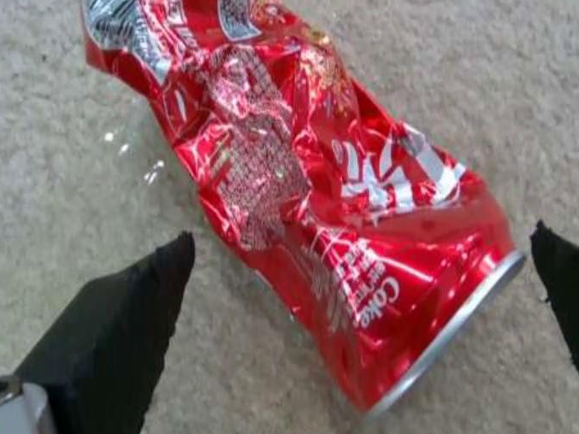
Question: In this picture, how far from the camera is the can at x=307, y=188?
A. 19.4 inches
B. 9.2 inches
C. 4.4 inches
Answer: C.

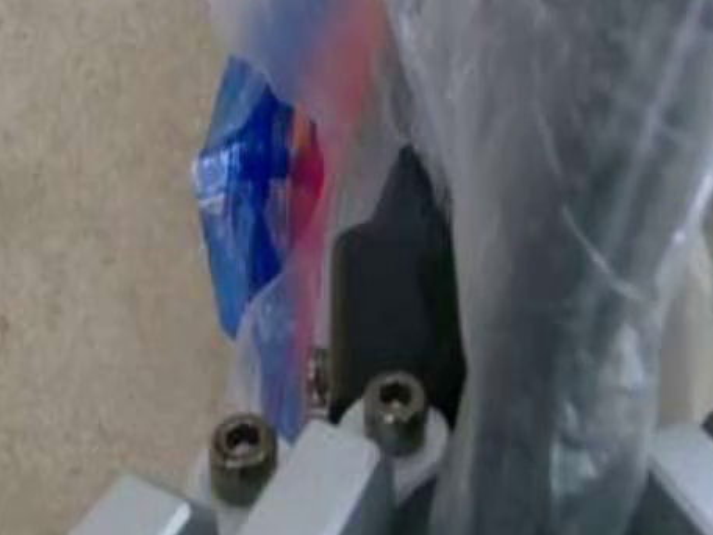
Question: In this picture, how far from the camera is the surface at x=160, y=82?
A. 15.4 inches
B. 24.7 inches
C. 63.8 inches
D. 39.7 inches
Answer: A.

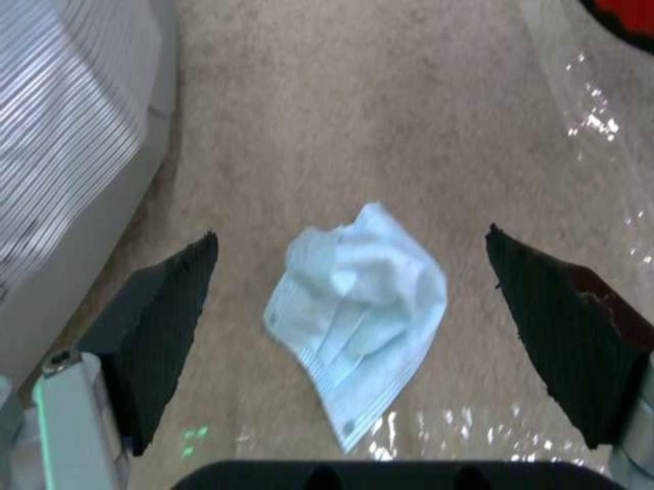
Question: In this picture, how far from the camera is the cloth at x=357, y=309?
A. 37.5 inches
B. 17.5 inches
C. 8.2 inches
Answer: C.

